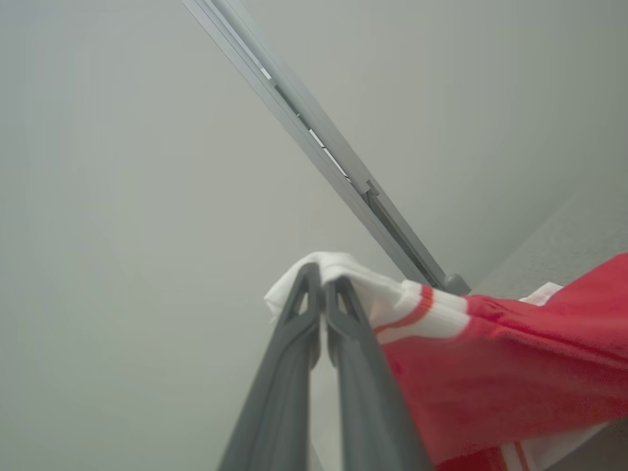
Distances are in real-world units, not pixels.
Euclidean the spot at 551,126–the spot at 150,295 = 83 cm.
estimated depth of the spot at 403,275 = 62 cm.
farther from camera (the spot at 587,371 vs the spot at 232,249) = The spot at 232,249.
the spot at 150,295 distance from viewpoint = 56 cm.
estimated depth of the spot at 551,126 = 63 cm.
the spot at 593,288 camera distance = 20 cm.
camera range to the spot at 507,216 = 64 cm.
